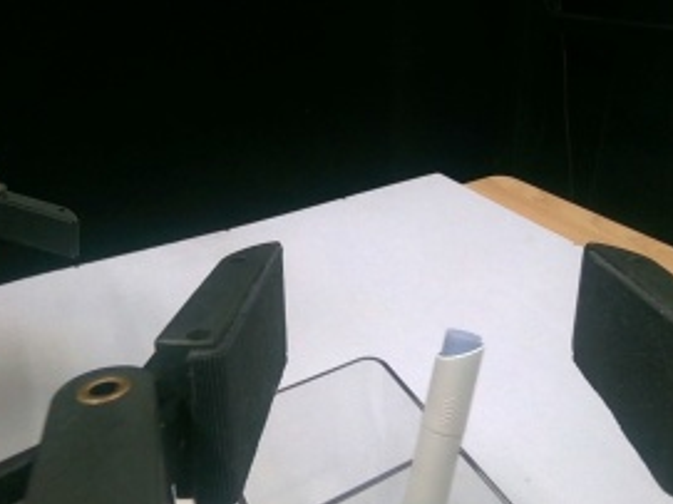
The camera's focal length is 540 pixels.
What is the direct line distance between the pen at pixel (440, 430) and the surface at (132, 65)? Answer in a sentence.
The vector from the pen at pixel (440, 430) to the surface at (132, 65) has a length of 71.4 centimeters.
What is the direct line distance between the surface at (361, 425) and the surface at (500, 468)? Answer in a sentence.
The vector from the surface at (361, 425) to the surface at (500, 468) has a length of 11.5 centimeters.
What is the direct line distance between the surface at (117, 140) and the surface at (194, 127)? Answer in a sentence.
The vector from the surface at (117, 140) to the surface at (194, 127) has a length of 10.9 centimeters.
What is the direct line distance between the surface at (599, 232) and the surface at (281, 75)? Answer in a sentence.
The vector from the surface at (599, 232) to the surface at (281, 75) has a length of 55.6 centimeters.
